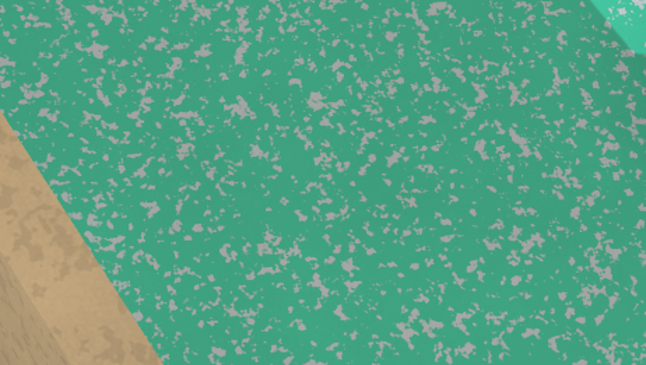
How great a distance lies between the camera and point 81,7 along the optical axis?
0.574 meters

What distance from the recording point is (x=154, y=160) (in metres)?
0.551

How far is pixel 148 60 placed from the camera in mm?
567

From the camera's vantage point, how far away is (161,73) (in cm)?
56.6
